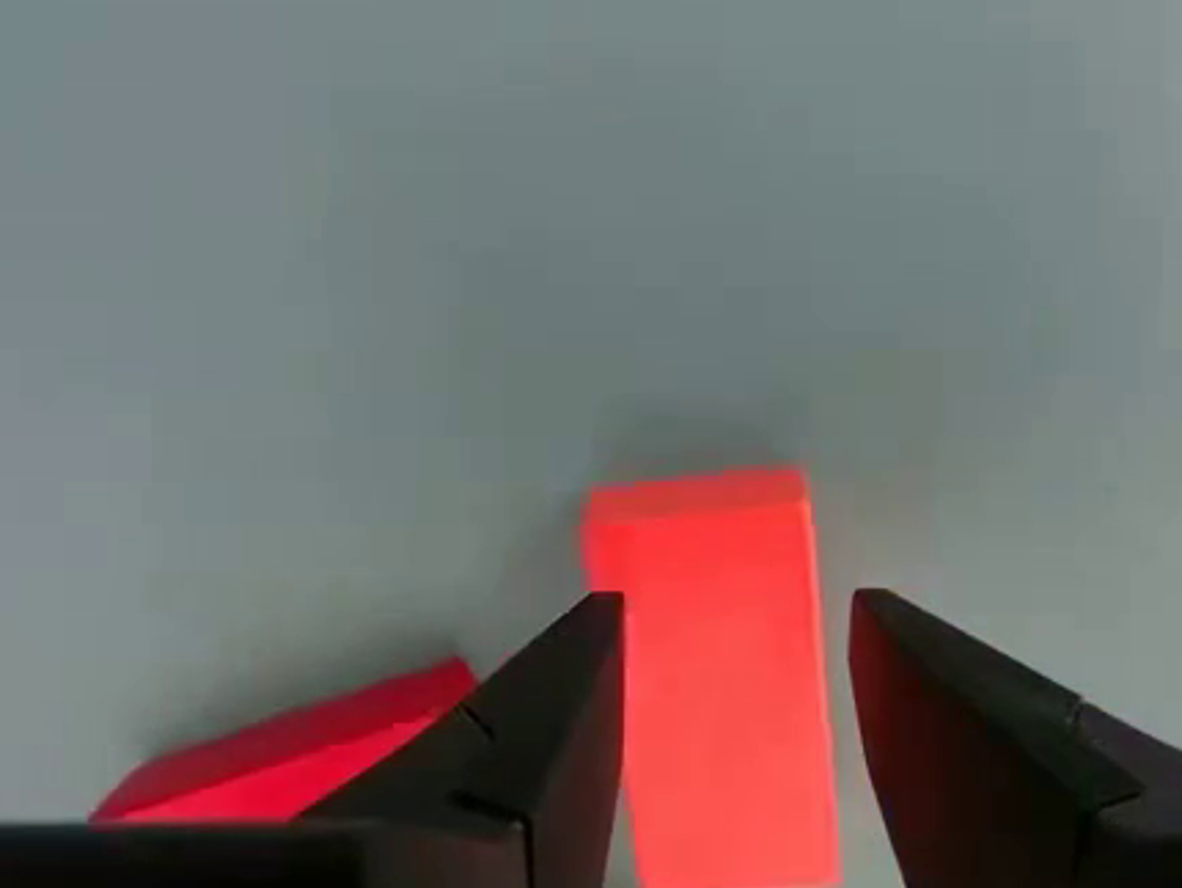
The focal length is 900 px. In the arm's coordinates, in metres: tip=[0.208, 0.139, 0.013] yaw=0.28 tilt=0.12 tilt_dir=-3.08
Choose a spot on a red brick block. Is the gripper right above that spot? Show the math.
Red brick block: at (707, 674)
Where the gripper would land: (759, 602)
Error right in the image ≈ -0.007 m
Error up in the image ≈ -0.010 m
Image right, in the arm's axes = (cos(yaw), sin(yaw)) = (cos(0.28), sin(0.28)) = (0.961, 0.276)
Image up, in the arm's axes = (-sin(yaw), cos(yaw)) = (-0.276, 0.961)
Move = error right × image right + error up × image up = -0.007 × (0.961, 0.276) + (-0.010) × (-0.276, 0.961) = (-0.004, -0.012) m
Target = tip + move = (0.208, 0.139) + (-0.004, -0.012) = (0.204, 0.127) m
Distance to move = √((-0.004)² + (-0.012)²) = 0.013 m
Lined up (within 0.02 m)? 0.013 < 0.02, so yes
